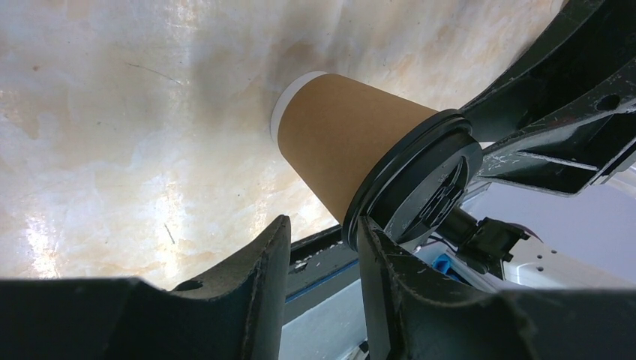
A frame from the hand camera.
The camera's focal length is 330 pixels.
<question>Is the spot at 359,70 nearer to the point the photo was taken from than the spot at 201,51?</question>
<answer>nope</answer>
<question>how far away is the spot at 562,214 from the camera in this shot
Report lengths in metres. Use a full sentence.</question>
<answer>Relative to the camera, the spot at 562,214 sits at a depth of 0.734 meters.</answer>
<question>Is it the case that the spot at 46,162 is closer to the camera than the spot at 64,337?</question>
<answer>nope</answer>
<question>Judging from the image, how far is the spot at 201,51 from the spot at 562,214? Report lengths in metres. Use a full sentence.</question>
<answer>The 3D distance between the spot at 201,51 and the spot at 562,214 comes to 0.852 meters.</answer>
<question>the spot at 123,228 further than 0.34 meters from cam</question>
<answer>nope</answer>
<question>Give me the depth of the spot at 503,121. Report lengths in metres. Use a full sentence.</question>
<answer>The scene depth at the spot at 503,121 is 0.218 meters.</answer>
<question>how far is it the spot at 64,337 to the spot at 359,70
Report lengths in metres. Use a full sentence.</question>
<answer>The spot at 64,337 and the spot at 359,70 sit about 0.229 meters from each other.</answer>
